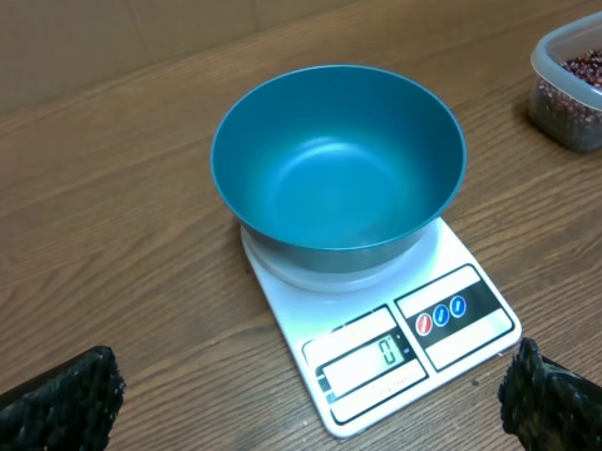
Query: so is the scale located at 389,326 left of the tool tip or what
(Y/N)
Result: N
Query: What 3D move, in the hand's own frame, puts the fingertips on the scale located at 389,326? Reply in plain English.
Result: You'd move 0.049 meters right, 0.115 meters down and 0.154 meters forward.
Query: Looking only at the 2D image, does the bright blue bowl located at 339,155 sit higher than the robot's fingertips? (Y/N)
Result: Y.
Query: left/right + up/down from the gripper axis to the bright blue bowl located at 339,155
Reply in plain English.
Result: You'd move 0.017 meters right and 0.027 meters down.
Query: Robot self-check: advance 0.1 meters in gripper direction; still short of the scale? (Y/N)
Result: Y
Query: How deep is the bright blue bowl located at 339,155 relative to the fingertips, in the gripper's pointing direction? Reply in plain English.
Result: 0.268 meters in the pointing direction.
